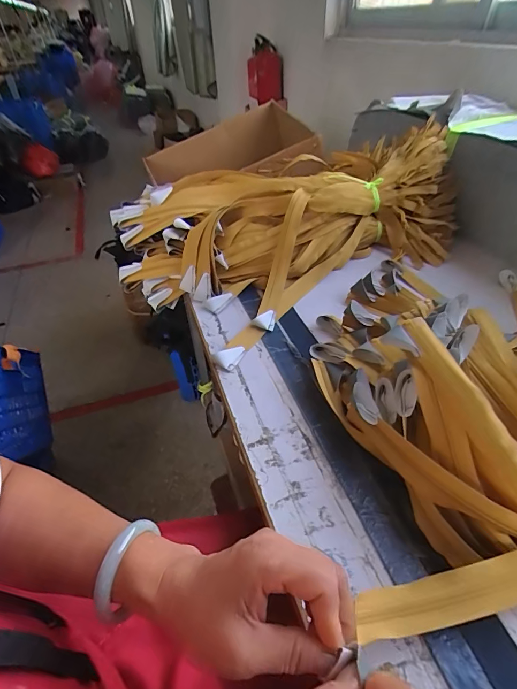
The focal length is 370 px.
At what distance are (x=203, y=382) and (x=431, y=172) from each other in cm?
90.6

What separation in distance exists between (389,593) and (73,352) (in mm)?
2012

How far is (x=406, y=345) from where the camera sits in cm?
41.3

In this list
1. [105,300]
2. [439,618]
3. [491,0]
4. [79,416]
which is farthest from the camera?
[105,300]

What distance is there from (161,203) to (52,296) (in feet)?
5.631

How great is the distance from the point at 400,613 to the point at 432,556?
93mm

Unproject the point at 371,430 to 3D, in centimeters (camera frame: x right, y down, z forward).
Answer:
(12.9, 9.8, 41.8)

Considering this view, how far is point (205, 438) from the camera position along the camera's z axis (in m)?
1.324

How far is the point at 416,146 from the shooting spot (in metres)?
0.785

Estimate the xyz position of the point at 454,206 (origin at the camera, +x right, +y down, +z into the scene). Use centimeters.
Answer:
(42.4, -30.0, 79.5)

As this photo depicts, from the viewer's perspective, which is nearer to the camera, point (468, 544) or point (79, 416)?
point (468, 544)

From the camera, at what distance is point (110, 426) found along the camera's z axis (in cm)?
144.9

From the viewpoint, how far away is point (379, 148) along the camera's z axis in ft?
2.938

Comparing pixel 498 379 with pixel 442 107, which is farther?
pixel 442 107

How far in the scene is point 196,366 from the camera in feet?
4.201

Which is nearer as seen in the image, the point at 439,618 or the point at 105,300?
the point at 439,618

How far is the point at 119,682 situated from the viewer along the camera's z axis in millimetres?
310

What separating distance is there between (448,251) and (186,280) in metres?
0.546

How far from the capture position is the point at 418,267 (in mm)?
747

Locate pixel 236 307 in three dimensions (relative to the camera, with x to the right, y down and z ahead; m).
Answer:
(-0.041, -0.068, 0.676)

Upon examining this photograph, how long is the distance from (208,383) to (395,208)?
0.784 m

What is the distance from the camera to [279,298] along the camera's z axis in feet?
2.265

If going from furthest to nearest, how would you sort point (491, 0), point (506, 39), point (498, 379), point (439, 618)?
1. point (506, 39)
2. point (491, 0)
3. point (498, 379)
4. point (439, 618)
